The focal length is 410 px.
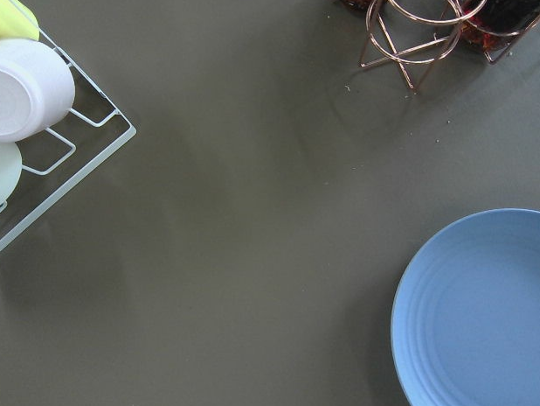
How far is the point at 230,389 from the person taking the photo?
0.372 metres

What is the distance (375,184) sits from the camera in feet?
1.332

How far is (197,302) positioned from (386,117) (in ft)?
0.872

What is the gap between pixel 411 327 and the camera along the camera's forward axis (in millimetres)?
368

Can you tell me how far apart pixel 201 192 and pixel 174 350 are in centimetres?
15.4

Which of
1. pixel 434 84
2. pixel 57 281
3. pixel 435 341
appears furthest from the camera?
pixel 434 84

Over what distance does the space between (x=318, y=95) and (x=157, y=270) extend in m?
0.242

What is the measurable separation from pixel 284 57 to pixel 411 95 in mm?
140

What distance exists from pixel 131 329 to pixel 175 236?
96 mm

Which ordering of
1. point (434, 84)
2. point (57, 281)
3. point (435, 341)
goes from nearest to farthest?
1. point (435, 341)
2. point (57, 281)
3. point (434, 84)

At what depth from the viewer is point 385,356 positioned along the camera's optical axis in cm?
37.4

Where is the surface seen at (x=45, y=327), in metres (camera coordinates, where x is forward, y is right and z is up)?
(0.388, -0.216, -0.120)

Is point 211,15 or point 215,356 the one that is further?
point 211,15

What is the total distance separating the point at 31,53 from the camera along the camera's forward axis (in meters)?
0.298

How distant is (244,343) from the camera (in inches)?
14.94

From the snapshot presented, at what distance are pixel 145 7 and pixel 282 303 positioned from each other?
1.169 ft

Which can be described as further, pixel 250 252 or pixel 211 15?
pixel 211 15

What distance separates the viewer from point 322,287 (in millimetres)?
388

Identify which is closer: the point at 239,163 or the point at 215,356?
the point at 215,356

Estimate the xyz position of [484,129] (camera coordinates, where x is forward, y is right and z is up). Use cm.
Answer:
(41.3, 21.8, 7.5)

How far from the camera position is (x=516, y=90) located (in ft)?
1.379

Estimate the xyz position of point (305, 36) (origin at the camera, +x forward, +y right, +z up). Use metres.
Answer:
(0.440, 0.038, 0.181)

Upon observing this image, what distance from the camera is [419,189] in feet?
1.325
